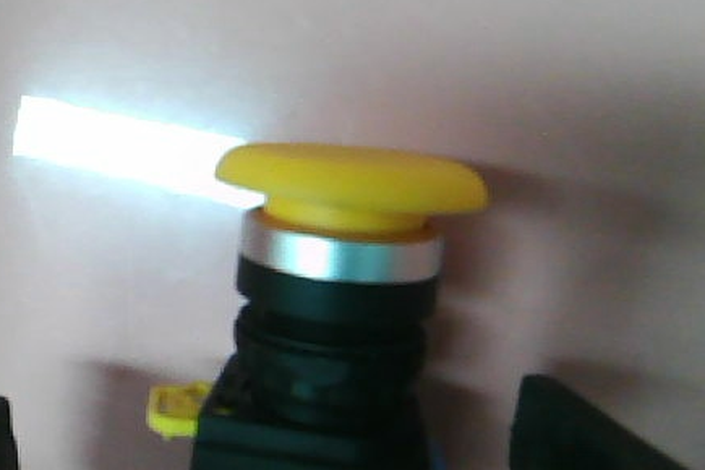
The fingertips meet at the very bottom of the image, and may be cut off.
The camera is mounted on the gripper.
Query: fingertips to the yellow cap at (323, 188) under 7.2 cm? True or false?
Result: true
